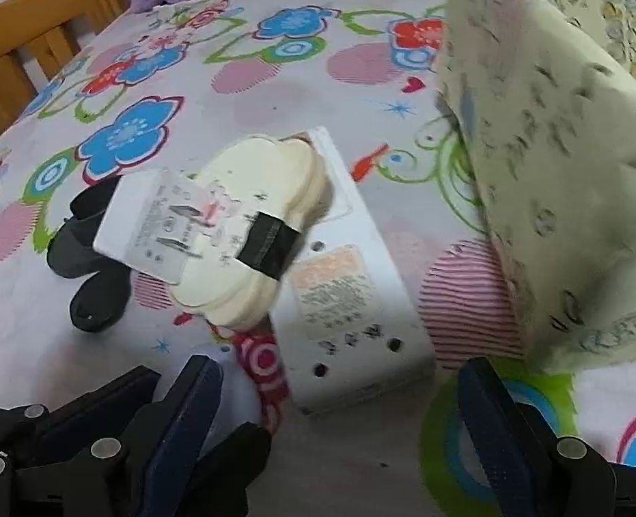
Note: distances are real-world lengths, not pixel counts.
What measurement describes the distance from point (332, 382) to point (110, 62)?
0.43 meters

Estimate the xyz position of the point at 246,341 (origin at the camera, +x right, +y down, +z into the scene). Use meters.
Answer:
(-0.026, 0.030, 0.151)

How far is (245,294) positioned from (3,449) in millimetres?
94

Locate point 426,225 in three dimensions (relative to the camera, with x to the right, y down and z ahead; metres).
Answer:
(0.044, -0.013, 0.167)

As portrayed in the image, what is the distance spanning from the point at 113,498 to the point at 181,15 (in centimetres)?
51.5

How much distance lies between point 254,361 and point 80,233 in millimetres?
116

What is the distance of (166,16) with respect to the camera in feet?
1.45

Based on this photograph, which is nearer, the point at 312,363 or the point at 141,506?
the point at 141,506

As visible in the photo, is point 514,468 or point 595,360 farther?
point 595,360

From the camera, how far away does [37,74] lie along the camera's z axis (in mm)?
665

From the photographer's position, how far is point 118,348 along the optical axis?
0.524 ft

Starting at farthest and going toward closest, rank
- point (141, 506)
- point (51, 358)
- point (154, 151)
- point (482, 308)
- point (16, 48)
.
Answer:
point (16, 48)
point (154, 151)
point (51, 358)
point (482, 308)
point (141, 506)

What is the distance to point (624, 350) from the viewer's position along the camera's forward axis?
96 mm

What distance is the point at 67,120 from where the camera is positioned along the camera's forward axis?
31.3cm

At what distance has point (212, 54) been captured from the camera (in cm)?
31.8

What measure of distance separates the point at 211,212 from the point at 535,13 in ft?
0.43

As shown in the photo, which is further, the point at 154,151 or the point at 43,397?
the point at 154,151

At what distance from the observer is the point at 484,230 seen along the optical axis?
161 mm

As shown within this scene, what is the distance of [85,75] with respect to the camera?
0.38 meters

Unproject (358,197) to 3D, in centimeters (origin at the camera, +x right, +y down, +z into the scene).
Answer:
(1.5, -2.3, 15.5)

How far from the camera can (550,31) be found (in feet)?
0.22

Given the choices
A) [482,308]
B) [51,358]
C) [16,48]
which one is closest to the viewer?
[482,308]

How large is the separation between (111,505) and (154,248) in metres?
0.10
